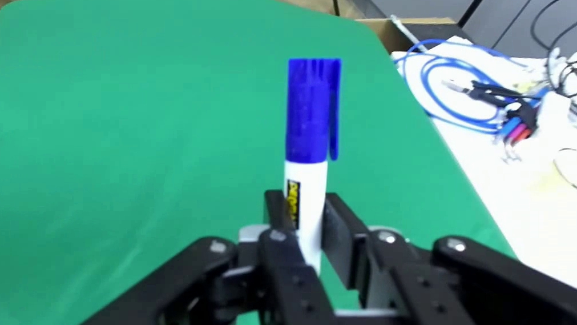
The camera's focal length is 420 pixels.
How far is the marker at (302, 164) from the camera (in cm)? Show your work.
Physical size: about 1.6 cm
Edge pixels: (285, 164), (327, 166)
Apparent size = sqrt((327 - 285)^2 + (166 - 164)^2) = 42 px
Depth = focal length * physical size / apparent size = 420 * 1.6 / 42 = 16.0 cm
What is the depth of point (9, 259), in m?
0.433
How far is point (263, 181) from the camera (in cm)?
55.5
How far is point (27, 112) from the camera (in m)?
0.559
